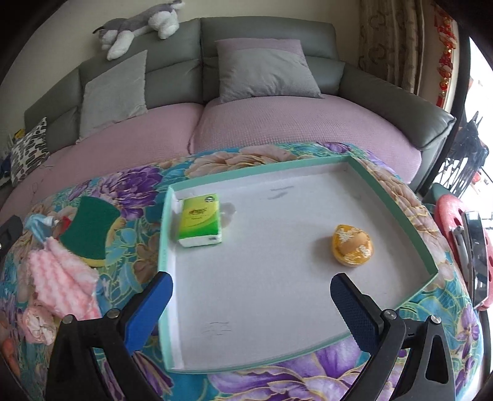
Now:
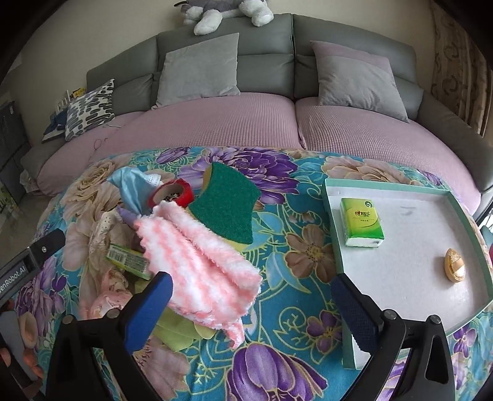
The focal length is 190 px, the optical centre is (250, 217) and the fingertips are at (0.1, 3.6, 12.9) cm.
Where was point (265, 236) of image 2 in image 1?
[122, 250]
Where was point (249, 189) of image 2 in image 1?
[104, 213]
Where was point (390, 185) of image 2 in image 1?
[256, 169]
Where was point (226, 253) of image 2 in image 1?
[76, 268]
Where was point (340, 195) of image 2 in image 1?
[193, 196]
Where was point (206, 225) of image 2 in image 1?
[69, 249]
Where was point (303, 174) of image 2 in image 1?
[165, 183]
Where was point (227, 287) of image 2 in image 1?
[81, 294]
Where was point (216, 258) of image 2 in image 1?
[71, 273]
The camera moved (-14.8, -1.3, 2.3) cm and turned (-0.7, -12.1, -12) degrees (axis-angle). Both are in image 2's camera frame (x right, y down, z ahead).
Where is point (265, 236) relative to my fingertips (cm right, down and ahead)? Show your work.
Same point in image 1: (122, 250)
Lens distortion: too large to triangulate
Depth ≈ 22.1 cm
Right of the camera = (x - centre x) * depth / focal length = (265 - 250) * 22.1 / 190 = 1.7 cm
Down from the camera = (y - centre y) * depth / focal length = (236 - 217) * 22.1 / 190 = 2.2 cm
From the fingertips = (right, down, depth) - fingertips = (1.7, 2.2, 22.1) - (0.1, 3.6, 12.9) = (1.6, -1.4, 9.2) cm
Between the fingers? no
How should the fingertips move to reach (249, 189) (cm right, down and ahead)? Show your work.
Same point in image 1: (104, 213)
Lens distortion: too large to triangulate
Depth ≈ 23.3 cm
Right of the camera = (x - centre x) * depth / focal length = (249 - 250) * 23.3 / 190 = -0.1 cm
Down from the camera = (y - centre y) * depth / focal length = (189 - 217) * 23.3 / 190 = -3.4 cm
From the fingertips = (right, down, depth) - fingertips = (-0.1, -3.4, 23.3) - (0.1, 3.6, 12.9) = (-0.2, -7.0, 10.4) cm
Between the fingers? no
